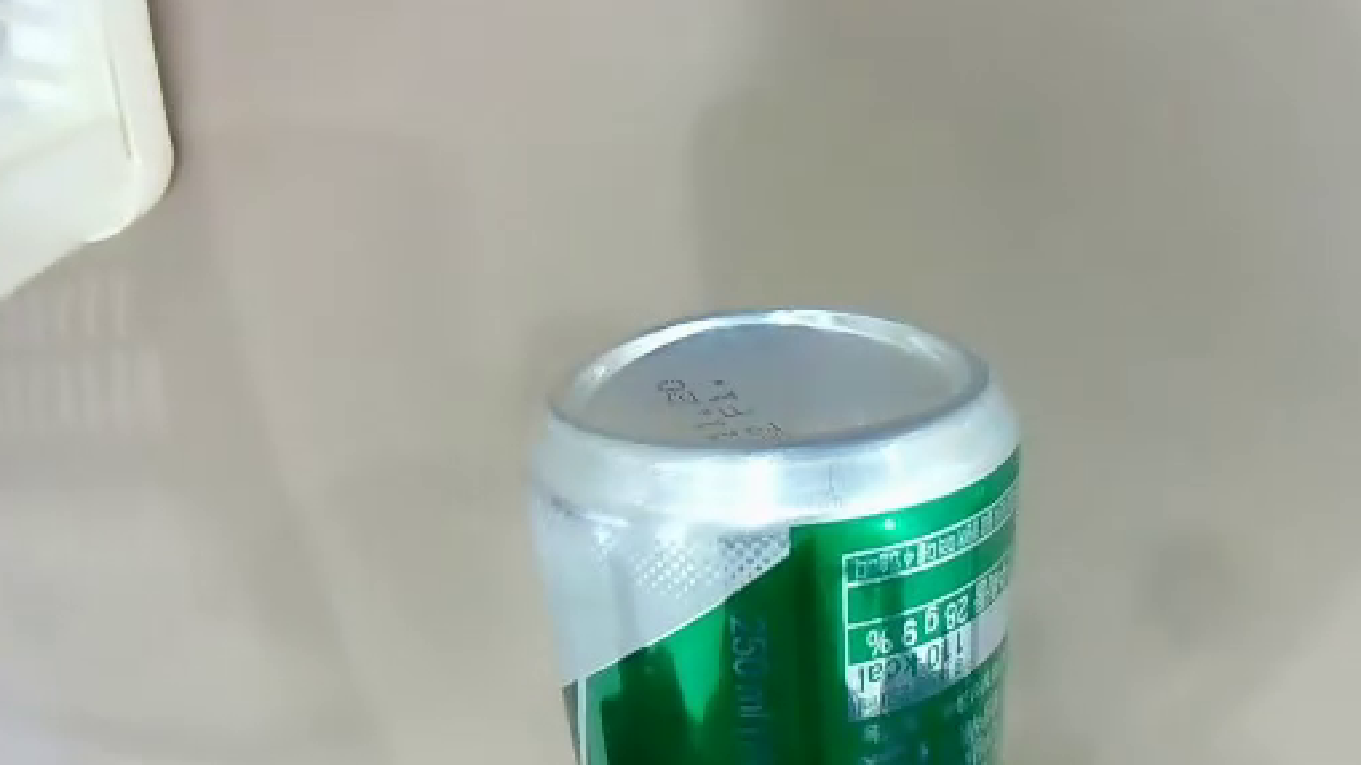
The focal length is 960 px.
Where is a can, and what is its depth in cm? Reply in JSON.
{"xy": [776, 490], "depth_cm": 7.6}
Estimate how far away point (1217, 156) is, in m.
0.176
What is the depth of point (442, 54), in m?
0.165
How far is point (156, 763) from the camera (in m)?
0.283
